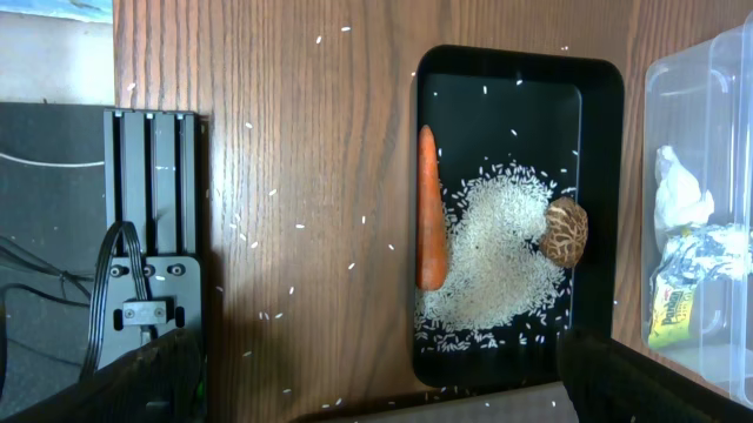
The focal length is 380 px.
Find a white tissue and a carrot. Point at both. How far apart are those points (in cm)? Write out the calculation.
White tissue: pixel (684, 209), depth ≈ 36.3 cm
Carrot: pixel (432, 239), depth ≈ 30.9 cm
Difference in the image plane ≈ 25.1 cm
Depth difference = 36.3 − 30.9 = 5.4 cm
Straight-line distance = √(difference in the image plane² + depth difference²) = √(25.1² + 5.4²) = 25.7 cm
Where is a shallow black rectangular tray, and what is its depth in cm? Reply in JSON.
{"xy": [560, 109], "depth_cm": 35.1}
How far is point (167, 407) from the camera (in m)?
0.083
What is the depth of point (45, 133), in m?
0.288
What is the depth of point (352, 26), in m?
0.309
